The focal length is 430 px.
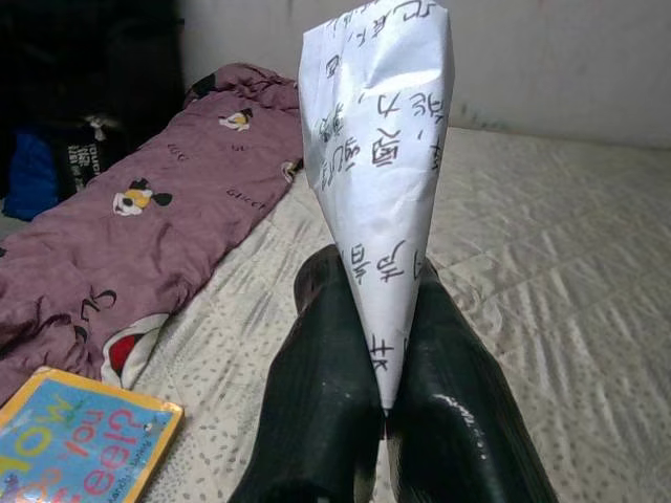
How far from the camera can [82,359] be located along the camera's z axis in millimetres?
528

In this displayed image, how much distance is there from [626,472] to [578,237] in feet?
1.672

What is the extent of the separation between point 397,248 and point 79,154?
4.935 ft

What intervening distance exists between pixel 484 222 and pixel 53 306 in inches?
30.43

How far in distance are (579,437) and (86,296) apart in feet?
2.197

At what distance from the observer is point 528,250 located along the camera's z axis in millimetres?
813

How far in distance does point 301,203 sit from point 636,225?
0.724m

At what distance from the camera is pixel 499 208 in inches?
37.31

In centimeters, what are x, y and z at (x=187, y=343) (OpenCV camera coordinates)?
(-20.4, 13.2, 59.5)

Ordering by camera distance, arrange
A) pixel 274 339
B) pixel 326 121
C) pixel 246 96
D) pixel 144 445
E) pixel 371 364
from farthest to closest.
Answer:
1. pixel 246 96
2. pixel 274 339
3. pixel 144 445
4. pixel 326 121
5. pixel 371 364

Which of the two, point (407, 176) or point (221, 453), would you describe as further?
point (221, 453)

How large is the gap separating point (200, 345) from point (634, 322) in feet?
2.170

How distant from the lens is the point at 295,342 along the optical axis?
0.063 m

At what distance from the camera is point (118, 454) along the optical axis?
444 millimetres

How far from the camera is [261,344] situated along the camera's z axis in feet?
1.957

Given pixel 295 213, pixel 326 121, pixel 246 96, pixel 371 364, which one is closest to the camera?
pixel 371 364

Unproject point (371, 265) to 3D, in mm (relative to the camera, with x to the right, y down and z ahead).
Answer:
(6, 3, 63)

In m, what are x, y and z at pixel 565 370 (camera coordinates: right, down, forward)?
(0.316, 0.167, 0.580)

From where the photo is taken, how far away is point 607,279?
2.477 feet

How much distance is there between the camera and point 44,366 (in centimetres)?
51.1

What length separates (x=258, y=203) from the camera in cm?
89.7

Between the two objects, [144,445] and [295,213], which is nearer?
[144,445]

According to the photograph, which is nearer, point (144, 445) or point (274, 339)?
point (144, 445)
